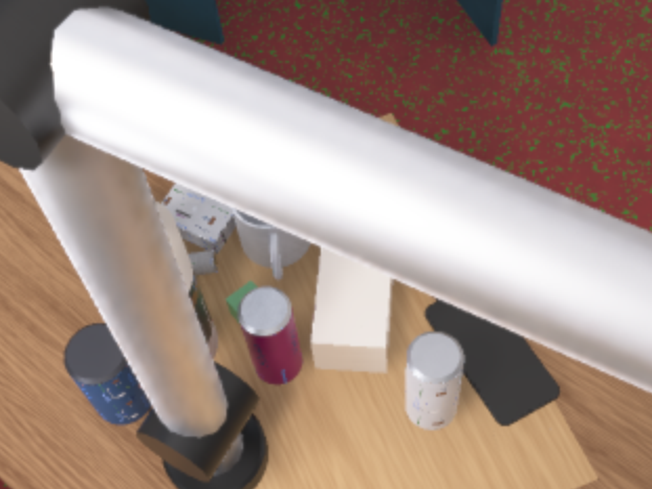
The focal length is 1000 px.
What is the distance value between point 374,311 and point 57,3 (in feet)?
2.088

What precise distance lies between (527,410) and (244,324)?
307mm

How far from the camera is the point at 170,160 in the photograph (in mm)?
437

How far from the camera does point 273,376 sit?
1037 millimetres

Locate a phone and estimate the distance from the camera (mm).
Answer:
[495,364], 1050 mm

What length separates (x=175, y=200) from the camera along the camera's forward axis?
3.796ft

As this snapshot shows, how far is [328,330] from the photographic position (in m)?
1.017

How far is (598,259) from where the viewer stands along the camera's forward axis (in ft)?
1.334

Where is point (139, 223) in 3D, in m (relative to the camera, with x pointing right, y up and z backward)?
(-0.110, 0.012, -0.581)

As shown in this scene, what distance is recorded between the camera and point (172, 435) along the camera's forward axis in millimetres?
876

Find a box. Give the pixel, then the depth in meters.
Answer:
(351, 315), 1.023 meters

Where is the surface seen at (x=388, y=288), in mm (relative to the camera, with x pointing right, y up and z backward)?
(65, -46, -1036)

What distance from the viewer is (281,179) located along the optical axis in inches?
16.66

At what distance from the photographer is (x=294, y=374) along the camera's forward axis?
1.053 m

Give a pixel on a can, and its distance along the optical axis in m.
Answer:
(271, 334), 0.950 m

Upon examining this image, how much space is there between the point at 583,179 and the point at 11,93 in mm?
1599

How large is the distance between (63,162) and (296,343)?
540mm
